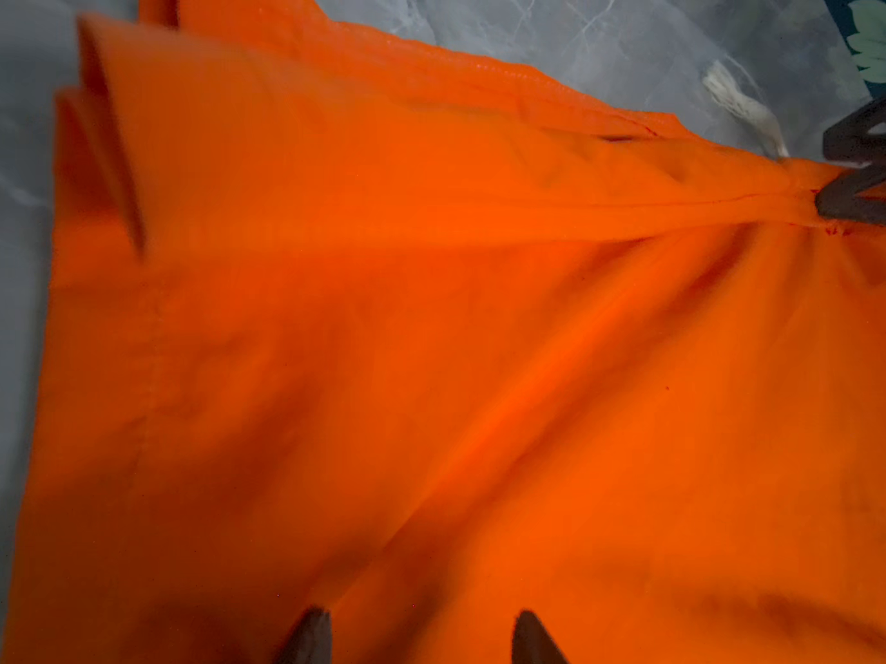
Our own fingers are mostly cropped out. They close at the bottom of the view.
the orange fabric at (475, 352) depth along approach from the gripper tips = 1.8 in.
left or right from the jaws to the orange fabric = Right.
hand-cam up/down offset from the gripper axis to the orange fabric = 1.8 in up.
